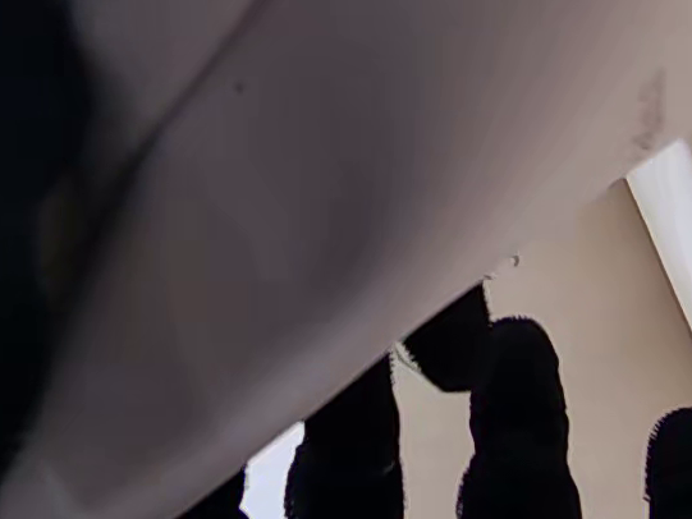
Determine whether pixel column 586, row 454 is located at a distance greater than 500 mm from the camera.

No.

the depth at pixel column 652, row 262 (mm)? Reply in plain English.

The depth of pixel column 652, row 262 is 426 mm.

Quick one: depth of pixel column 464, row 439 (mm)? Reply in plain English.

The camera sees pixel column 464, row 439 at a depth of 400 mm.

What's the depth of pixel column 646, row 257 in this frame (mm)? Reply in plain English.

The estimated depth of pixel column 646, row 257 from the camera is 428 mm.

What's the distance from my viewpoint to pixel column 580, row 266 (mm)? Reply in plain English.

Relative to the camera, pixel column 580, row 266 sits at a depth of 429 mm.

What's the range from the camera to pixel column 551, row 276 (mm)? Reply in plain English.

The camera depth at pixel column 551, row 276 is 429 mm.

